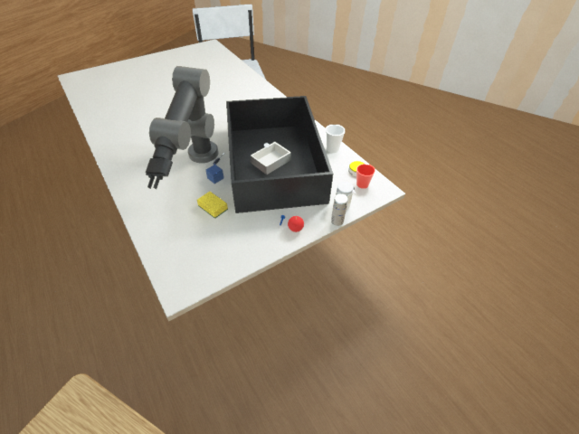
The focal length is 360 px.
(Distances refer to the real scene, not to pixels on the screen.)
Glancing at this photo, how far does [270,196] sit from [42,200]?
185.5 centimetres

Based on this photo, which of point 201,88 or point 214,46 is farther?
point 214,46

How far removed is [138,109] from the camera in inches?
78.79

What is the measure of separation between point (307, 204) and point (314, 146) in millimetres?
318

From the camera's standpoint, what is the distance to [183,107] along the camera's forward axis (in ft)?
4.60

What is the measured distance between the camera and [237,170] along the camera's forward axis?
1.66 m

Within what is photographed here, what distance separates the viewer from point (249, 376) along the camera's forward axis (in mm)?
1660

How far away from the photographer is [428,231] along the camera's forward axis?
2263 millimetres

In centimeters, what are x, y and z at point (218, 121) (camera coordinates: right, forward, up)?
(-38.4, 193.4, 51.6)

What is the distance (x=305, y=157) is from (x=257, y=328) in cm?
89.2

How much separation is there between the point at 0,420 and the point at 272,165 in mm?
1602

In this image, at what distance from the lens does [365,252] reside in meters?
2.15

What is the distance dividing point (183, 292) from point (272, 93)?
1377 mm

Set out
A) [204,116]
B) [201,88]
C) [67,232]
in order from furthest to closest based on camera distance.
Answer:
1. [67,232]
2. [204,116]
3. [201,88]

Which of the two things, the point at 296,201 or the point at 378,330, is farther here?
the point at 378,330

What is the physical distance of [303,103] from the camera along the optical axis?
71.48 inches

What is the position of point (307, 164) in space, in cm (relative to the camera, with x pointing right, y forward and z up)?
(8.4, 170.0, 25.2)

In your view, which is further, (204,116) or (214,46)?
(214,46)

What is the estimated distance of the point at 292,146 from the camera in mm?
1793

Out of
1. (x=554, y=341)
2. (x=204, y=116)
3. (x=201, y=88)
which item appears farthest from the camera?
(x=554, y=341)

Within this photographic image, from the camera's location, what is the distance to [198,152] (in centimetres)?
168.4

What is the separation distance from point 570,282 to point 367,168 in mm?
1445

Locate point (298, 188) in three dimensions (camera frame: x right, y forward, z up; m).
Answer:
(0.038, 1.434, 0.114)
